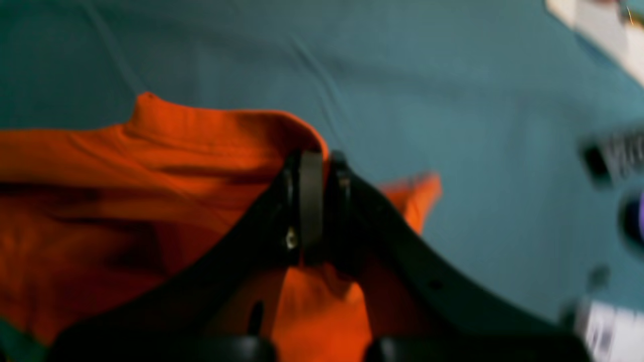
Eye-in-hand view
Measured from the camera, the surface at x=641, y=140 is 22 centimetres away.
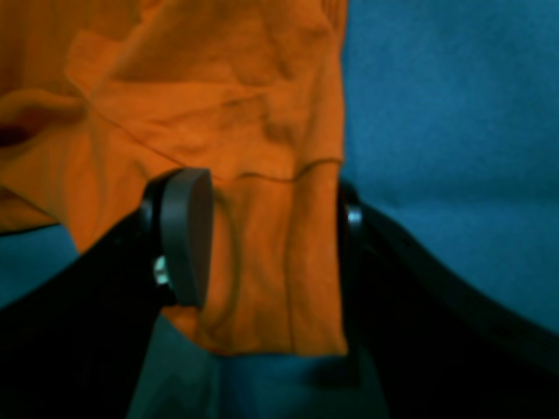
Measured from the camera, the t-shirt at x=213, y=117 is 13 centimetres away.
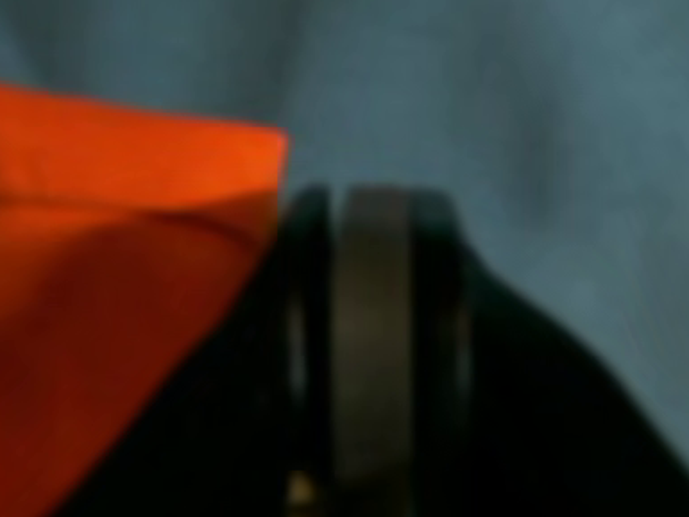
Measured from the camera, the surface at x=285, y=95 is 16 centimetres away.
